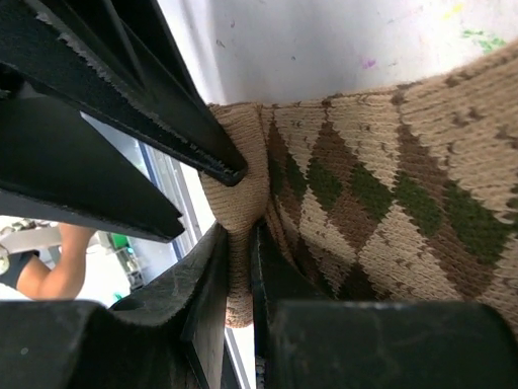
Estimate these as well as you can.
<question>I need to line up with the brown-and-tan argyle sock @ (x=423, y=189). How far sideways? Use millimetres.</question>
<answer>Roughly 37 mm to the right.</answer>
